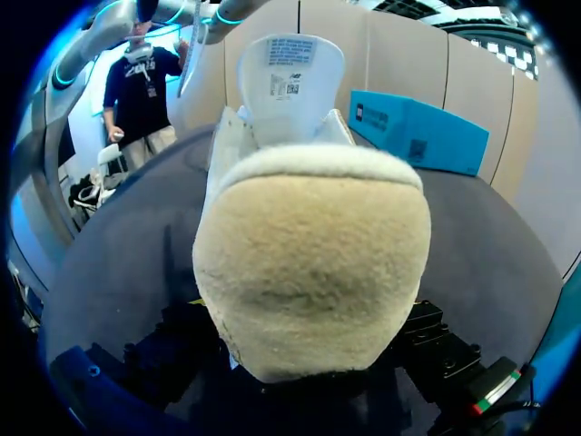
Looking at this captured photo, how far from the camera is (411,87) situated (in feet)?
4.063

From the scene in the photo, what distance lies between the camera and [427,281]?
0.140 m

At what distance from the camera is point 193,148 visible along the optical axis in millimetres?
436

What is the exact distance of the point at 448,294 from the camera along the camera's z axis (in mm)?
126

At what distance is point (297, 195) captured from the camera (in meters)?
0.045

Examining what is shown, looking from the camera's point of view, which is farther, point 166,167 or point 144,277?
point 166,167

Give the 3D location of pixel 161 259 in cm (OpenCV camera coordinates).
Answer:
(-14.5, 3.7, 15.3)

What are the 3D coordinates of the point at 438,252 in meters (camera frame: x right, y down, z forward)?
(0.146, 0.031, 0.166)

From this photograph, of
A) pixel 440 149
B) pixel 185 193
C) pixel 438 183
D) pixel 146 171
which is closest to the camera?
pixel 185 193

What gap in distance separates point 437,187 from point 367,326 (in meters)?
0.335

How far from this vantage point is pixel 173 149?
0.456 meters

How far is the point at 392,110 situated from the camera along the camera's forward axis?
0.323 meters

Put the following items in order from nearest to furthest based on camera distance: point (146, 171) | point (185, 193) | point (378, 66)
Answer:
point (185, 193)
point (146, 171)
point (378, 66)

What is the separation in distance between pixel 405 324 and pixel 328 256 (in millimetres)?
50

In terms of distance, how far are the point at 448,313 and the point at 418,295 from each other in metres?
0.034

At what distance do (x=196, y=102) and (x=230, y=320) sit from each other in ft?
7.074

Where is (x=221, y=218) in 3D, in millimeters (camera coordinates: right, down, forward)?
(-21, -1, 46)

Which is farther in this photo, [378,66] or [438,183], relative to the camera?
[378,66]

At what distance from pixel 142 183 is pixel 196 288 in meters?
0.326

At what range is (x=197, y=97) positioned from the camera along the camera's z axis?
1407 millimetres

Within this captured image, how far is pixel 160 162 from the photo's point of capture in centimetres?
38.1

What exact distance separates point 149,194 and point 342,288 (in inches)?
13.91

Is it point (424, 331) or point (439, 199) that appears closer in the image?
point (424, 331)
